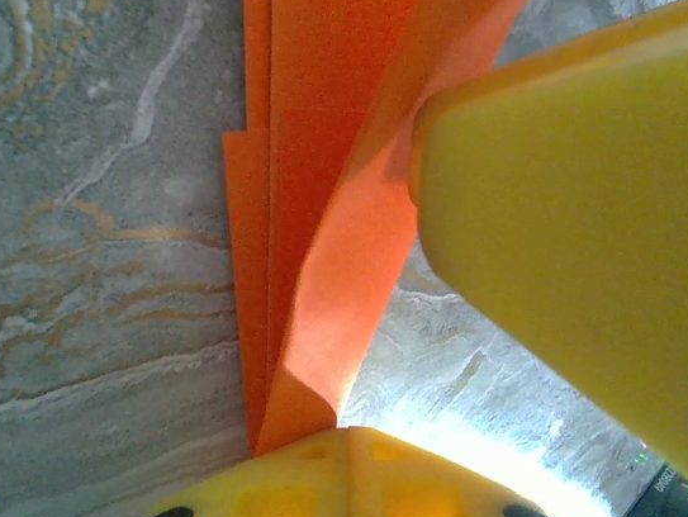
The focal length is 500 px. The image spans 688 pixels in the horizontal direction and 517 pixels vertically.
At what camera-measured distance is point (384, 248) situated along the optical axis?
0.081m

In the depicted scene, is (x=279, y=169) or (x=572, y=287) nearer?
(x=572, y=287)

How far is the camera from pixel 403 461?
75 mm

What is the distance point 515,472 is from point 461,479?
11.5 cm

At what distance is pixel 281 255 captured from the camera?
0.248ft

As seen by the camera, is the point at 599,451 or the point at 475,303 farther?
the point at 599,451

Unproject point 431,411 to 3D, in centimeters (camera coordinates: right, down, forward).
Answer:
(2.1, 3.7, 12.1)

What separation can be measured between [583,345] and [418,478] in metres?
0.041

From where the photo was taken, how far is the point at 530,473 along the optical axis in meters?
0.178

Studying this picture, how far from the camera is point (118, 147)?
0.059 metres

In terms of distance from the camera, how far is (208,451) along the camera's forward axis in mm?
80

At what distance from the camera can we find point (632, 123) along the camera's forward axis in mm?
32

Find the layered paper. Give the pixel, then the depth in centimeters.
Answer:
[307,155], 7.4 centimeters

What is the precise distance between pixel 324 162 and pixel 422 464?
0.047 m

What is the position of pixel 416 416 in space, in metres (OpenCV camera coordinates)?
(0.017, 0.037, 0.117)

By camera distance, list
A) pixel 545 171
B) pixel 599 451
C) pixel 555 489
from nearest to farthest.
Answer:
pixel 545 171 < pixel 555 489 < pixel 599 451

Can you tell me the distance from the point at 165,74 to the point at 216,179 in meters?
0.015

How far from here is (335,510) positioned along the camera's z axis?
0.062m
